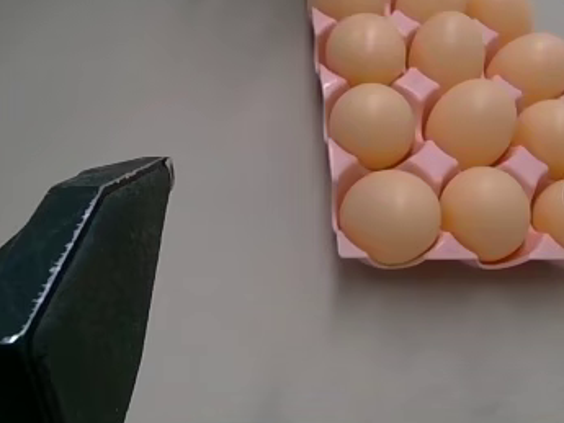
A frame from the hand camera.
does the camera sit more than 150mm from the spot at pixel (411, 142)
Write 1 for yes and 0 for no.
1
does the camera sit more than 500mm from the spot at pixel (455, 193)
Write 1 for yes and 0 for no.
0
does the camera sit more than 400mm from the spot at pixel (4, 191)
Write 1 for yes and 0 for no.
0
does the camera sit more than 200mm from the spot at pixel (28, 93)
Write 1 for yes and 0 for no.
1
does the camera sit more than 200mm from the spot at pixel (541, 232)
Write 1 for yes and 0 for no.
1
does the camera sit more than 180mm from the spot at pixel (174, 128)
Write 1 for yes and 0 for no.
1
